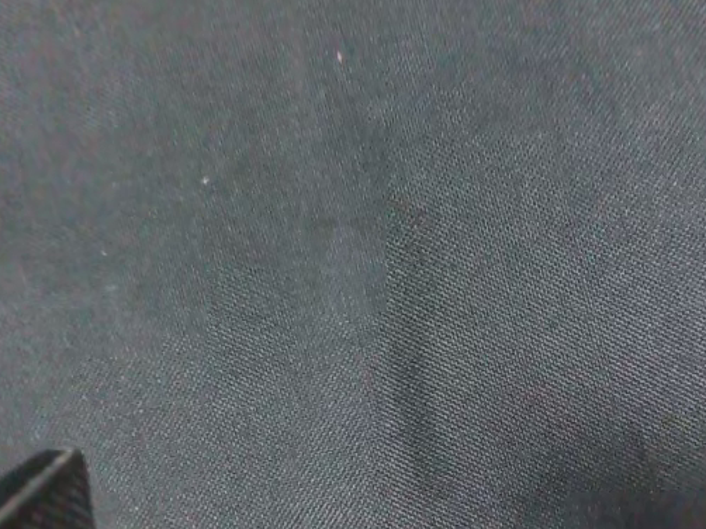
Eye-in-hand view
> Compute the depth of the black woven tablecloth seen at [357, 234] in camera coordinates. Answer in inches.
Close to 13.1 inches.
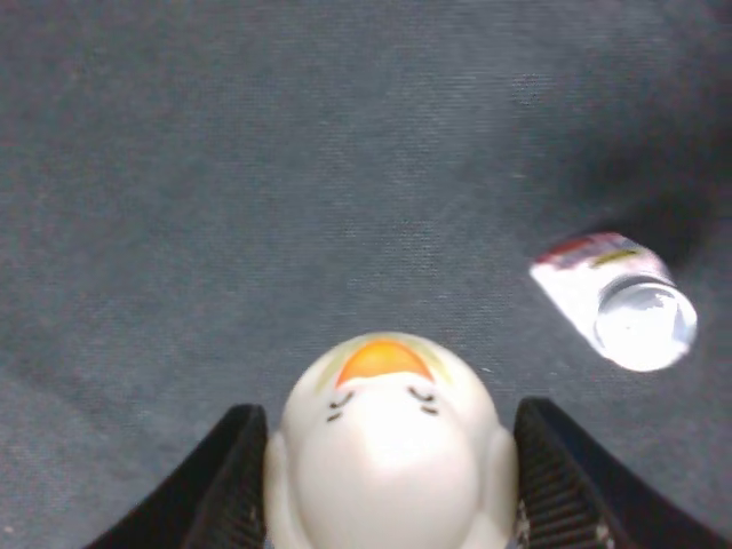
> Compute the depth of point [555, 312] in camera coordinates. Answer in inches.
Close to 12.6 inches.
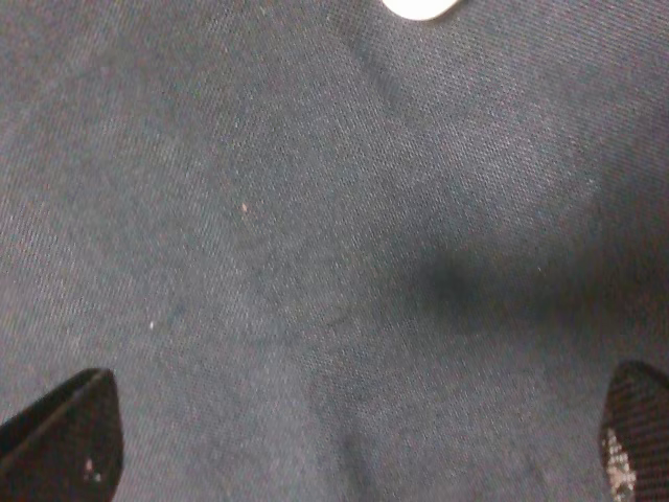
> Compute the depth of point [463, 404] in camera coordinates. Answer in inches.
Close to 11.8 inches.
